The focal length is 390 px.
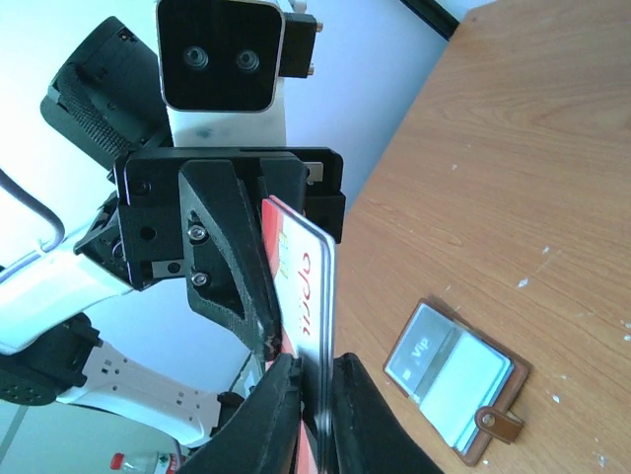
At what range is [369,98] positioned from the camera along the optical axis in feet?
2.566

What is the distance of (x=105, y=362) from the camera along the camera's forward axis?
45.0cm

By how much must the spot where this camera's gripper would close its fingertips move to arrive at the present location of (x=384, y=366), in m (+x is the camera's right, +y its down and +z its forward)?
(0.084, 0.130, 0.380)

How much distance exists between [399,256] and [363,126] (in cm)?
34.8

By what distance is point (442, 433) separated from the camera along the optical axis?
0.367 m

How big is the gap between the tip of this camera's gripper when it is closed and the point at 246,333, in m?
0.033

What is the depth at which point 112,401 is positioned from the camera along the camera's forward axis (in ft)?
1.457

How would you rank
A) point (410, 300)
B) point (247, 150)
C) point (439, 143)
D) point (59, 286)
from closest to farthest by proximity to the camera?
point (247, 150), point (59, 286), point (410, 300), point (439, 143)

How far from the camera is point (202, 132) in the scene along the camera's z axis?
171mm

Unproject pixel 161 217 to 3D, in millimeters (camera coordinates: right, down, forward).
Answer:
(-64, -7, 160)

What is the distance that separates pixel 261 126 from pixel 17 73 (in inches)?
25.54

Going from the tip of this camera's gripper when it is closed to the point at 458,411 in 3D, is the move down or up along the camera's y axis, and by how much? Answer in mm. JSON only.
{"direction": "down", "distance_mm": 133}

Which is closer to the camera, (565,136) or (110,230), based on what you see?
(110,230)

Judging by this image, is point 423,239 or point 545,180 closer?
point 545,180

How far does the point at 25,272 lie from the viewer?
0.319 m

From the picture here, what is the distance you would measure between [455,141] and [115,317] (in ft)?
2.384

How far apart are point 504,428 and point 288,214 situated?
319mm

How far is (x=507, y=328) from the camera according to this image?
369mm

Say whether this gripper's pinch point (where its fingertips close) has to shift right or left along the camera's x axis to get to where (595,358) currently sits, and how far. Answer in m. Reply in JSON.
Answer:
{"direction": "right", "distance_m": 0.215}

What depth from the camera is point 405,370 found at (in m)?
0.436

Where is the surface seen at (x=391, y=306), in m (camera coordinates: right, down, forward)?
(0.105, 0.098, 0.531)

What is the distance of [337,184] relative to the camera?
0.188 m

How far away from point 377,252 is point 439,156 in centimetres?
17.5

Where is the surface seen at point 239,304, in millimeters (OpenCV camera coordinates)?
(-27, 25, 138)

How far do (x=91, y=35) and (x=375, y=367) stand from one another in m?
0.461

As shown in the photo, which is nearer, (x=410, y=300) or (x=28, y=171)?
(x=410, y=300)

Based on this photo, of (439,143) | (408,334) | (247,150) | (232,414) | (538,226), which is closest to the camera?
(247,150)
